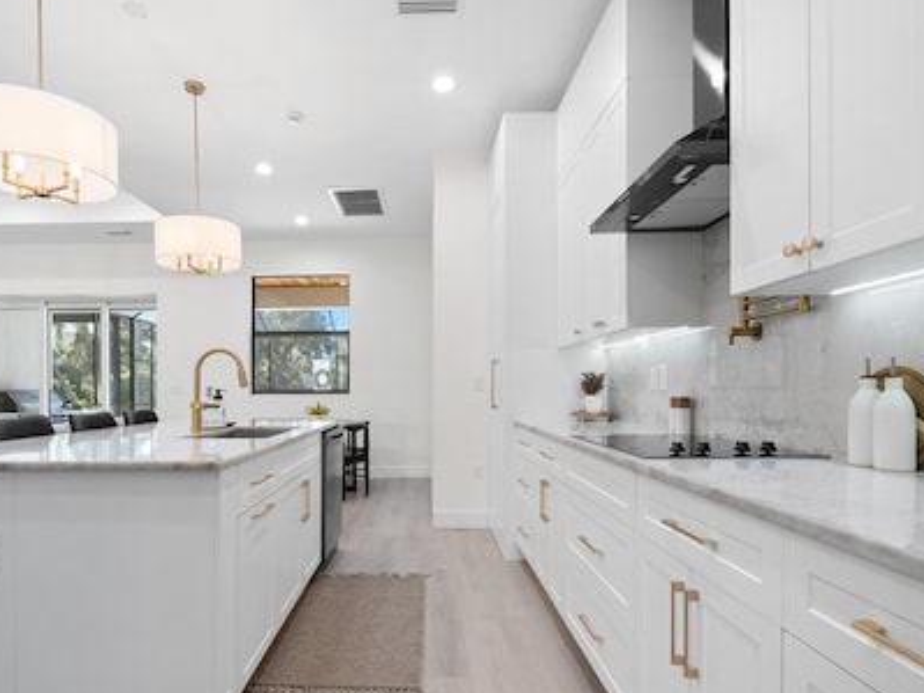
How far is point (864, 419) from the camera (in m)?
1.453
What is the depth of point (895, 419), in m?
1.354
